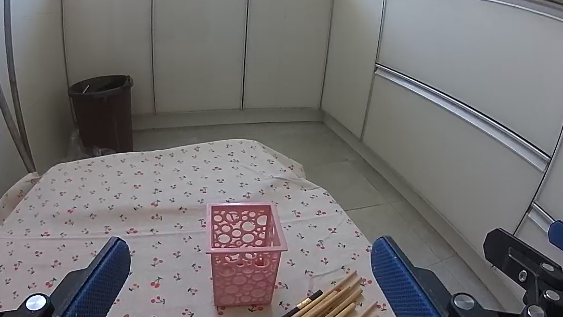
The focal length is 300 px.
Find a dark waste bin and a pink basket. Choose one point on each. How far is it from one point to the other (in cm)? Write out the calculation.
Dark waste bin: at (101, 100), depth ≈ 91.8 cm
Pink basket: at (245, 237), depth ≈ 35.7 cm
Difference in the image plane ≈ 59.2 cm
Depth difference = 91.8 − 35.7 = 56.1 cm
Distance = √(difference in the image plane² + depth difference²) = √(59.2² + 56.1²) = 81.6 cm
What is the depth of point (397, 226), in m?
0.84
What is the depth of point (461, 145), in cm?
66.6
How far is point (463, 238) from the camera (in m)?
0.65
